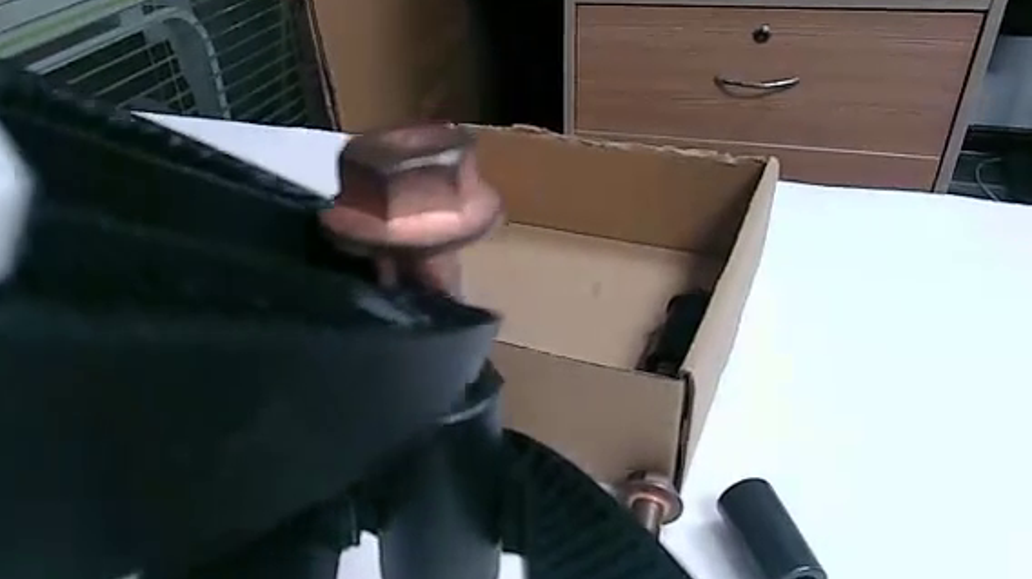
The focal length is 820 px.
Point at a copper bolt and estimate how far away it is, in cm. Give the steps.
Pixel: (651, 496)
Edges: (632, 473), (671, 521)
Size in pixels = √((671 − 632)² + (521 − 473)²) = 62 px
Actual size ≈ 1.8 cm
Distance from the camera = focal length × actual size / size in pixels = 820 × 1.8 / 62 = 23.8 cm
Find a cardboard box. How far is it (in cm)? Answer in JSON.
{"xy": [618, 225], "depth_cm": 39.1}
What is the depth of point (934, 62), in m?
1.020
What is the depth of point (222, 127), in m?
0.567
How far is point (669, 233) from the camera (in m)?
0.381
